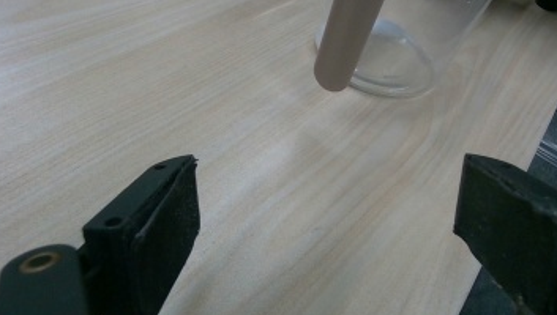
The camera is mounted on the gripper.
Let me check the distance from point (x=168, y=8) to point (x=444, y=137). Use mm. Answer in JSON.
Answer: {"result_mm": 175}
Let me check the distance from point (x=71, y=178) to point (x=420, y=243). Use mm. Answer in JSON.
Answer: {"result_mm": 138}
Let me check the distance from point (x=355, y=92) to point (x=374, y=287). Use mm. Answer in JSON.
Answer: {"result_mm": 104}
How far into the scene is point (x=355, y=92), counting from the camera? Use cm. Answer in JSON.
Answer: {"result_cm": 18}
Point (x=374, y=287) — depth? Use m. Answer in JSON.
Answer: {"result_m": 0.12}
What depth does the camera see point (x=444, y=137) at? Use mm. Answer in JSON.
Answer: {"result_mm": 173}
